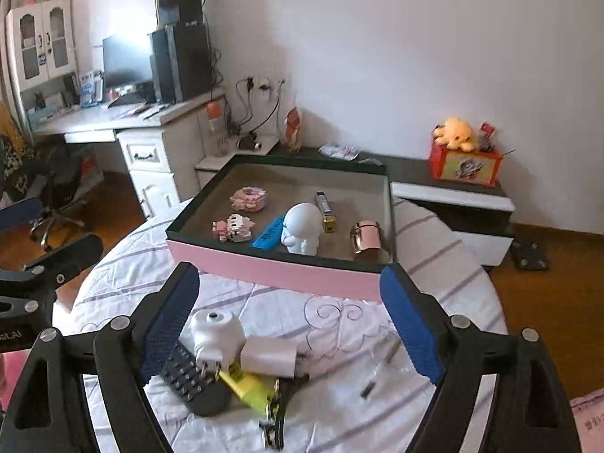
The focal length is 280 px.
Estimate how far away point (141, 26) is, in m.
1.171
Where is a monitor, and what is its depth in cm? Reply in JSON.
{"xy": [127, 54], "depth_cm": 127.3}
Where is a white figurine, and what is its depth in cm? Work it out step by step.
Pixel: (304, 220)
Edges: (283, 225), (323, 231)
Size in the image = sqrt((323 - 283)^2 + (231 - 225)^2) = 40 px
True size ≈ 4.8 cm
Depth = focal length * true size / size in the image = 280 * 4.8 / 40 = 33.6 cm
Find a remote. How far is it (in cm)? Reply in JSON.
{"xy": [207, 396], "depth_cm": 18.8}
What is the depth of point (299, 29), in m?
1.140
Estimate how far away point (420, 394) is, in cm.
18.2
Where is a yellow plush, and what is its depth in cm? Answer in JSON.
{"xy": [456, 134], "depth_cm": 99.4}
